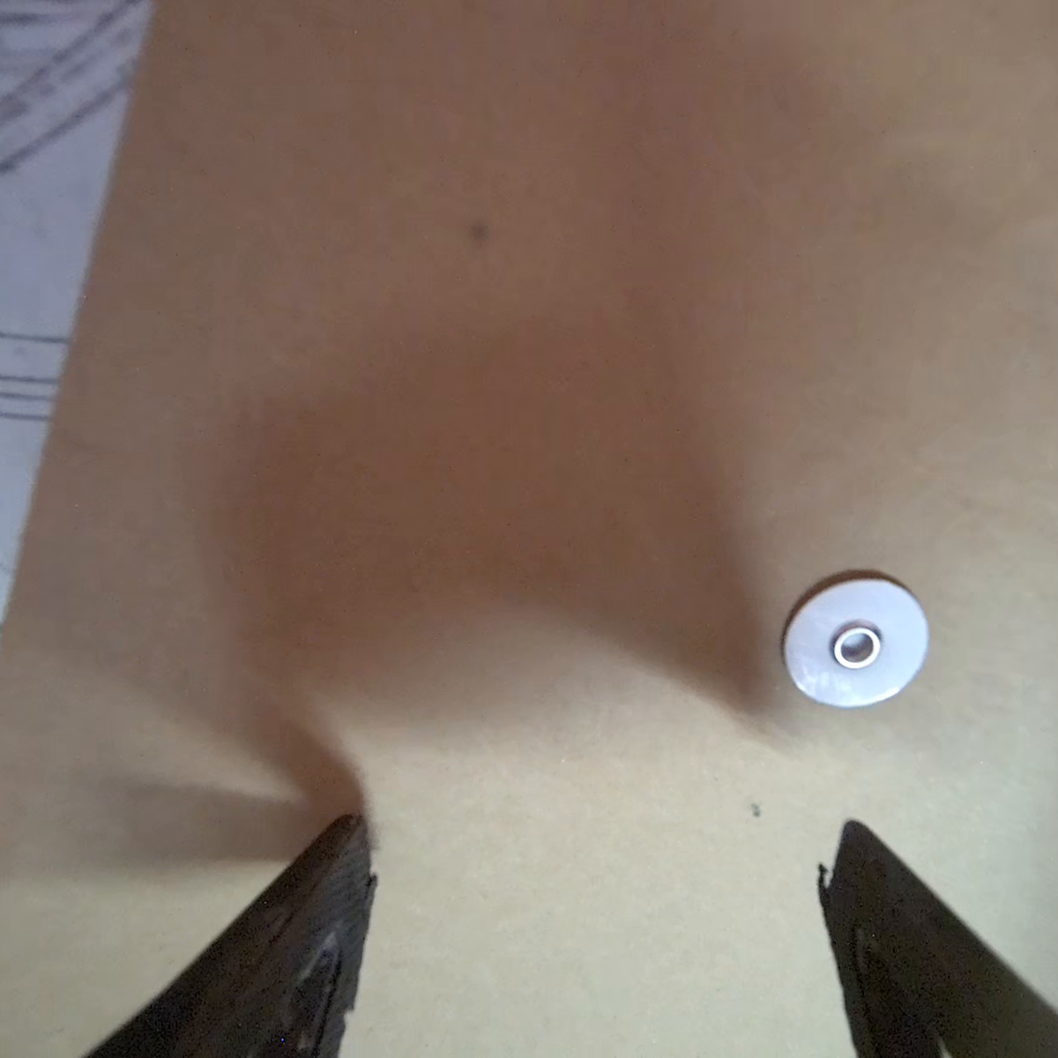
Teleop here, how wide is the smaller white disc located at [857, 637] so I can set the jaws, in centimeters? Approximately 2.7 centimeters
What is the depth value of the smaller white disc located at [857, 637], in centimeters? Approximately 10.5 centimeters
